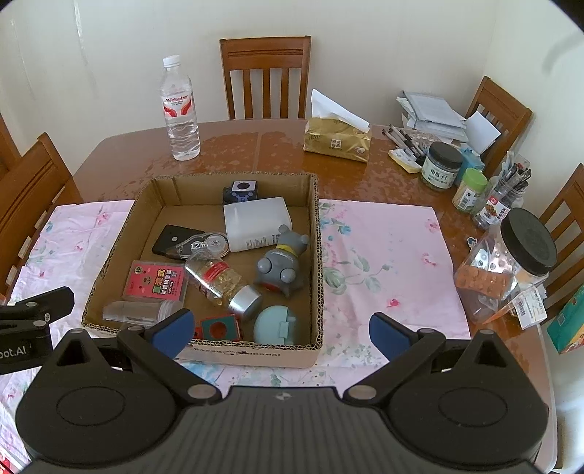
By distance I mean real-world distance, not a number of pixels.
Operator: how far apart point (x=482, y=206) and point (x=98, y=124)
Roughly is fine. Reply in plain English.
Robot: Measured point to point, point (x=482, y=206) and point (x=98, y=124) are 67 inches apart.
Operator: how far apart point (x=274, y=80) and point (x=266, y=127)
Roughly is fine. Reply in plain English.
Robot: Measured point to point, point (x=274, y=80) and point (x=266, y=127) are 25 inches apart.
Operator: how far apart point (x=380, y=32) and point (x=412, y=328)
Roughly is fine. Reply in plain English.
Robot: Measured point to point, point (x=380, y=32) and point (x=412, y=328) are 48 inches apart.
